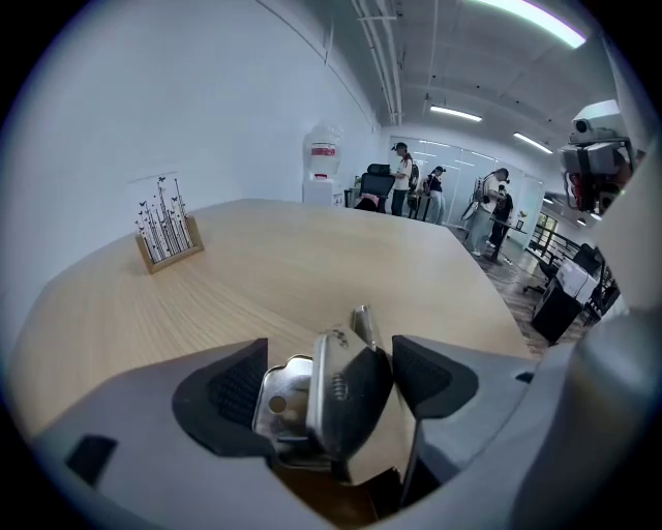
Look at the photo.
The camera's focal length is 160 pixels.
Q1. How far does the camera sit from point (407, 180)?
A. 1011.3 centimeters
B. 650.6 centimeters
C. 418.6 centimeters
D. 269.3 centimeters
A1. D.

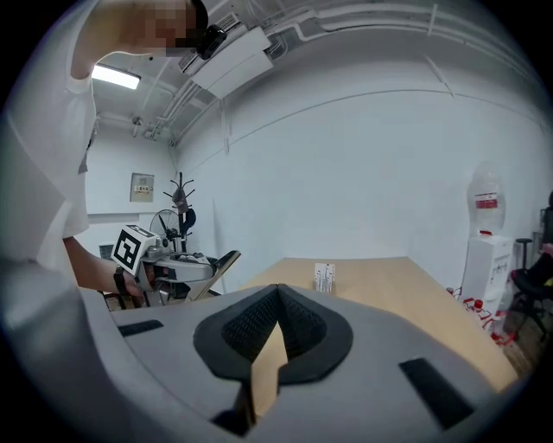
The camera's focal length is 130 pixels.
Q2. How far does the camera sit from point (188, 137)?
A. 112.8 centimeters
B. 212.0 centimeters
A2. B.

